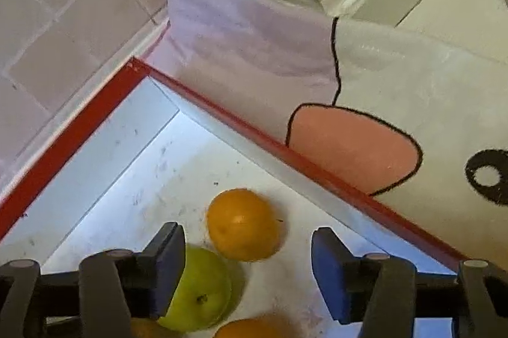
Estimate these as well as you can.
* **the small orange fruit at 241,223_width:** 3.7 cm
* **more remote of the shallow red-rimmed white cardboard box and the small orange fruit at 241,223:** The shallow red-rimmed white cardboard box
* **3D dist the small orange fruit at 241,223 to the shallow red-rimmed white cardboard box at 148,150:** 16.1 cm
